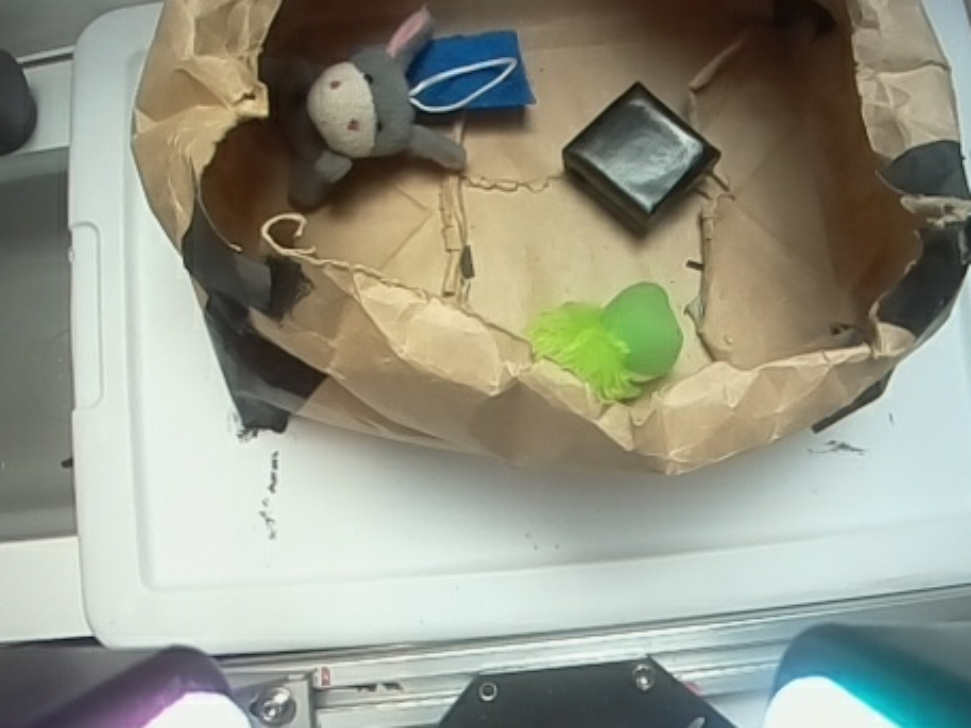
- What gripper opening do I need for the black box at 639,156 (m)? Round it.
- 0.04 m.
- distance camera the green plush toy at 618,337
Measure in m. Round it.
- 0.27 m.
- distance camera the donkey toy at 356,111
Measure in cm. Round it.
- 26 cm.
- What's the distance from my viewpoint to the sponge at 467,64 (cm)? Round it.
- 28 cm.
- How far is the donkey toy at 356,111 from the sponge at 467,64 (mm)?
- 54 mm.
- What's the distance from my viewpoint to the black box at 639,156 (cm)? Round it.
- 28 cm.
